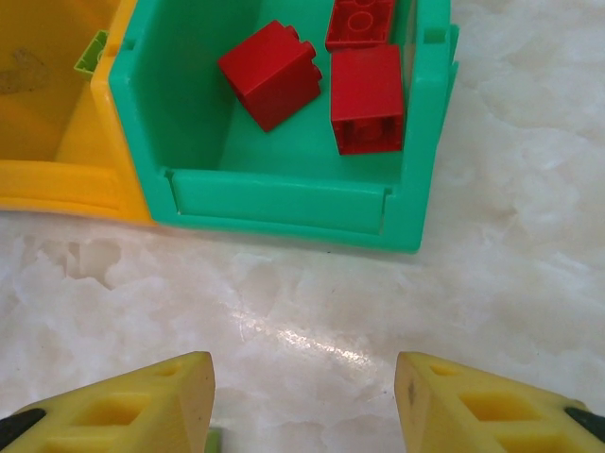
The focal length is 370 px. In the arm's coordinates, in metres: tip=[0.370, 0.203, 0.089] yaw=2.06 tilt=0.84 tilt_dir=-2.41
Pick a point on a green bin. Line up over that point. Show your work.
Green bin: at (283, 203)
Spot straight below the gripper: (349, 369)
Offset right in the picture ≈ -0.018 m
Offset up in the picture ≈ 0.064 m
Picture right, in the arm's axes = (cos(yaw), sin(yaw)) = (cos(2.06), sin(2.06)) = (-0.470, 0.883)
Picture up, in the arm's axes = (-sin(yaw), cos(yaw)) = (-0.883, -0.470)
Move = offset right * picture right + offset up * picture up = -0.018 * (-0.470, 0.883) + 0.064 * (-0.883, -0.470) = (-0.048, -0.046) m
Goal = tip + move = (0.370, 0.203) + (-0.048, -0.046) = (0.322, 0.157) m
Length of the move = sqrt((-0.048)^2 + (-0.046)^2) = 0.066 m
Lined up already (within 0.02 m)? 0.066 >= 0.02, so no
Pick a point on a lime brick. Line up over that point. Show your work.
Lime brick: at (92, 52)
Spot straight below the gripper: (349, 369)
Offset right in the picture ≈ -0.148 m
Offset up in the picture ≈ 0.186 m
Picture right, in the arm's axes = (cos(yaw), sin(yaw)) = (cos(2.06), sin(2.06)) = (-0.470, 0.883)
Picture up, in the arm's axes = (-sin(yaw), cos(yaw)) = (-0.883, -0.470)
Move = offset right * picture right + offset up * picture up = -0.148 * (-0.470, 0.883) + 0.186 * (-0.883, -0.470) = (-0.095, -0.218) m
Goal = tip + move = (0.370, 0.203) + (-0.095, -0.218) = (0.275, -0.015) m
Length of the move = sqrt((-0.095)^2 + (-0.218)^2) = 0.238 m
Lined up already (within 0.02 m)? 0.238 >= 0.02, so no
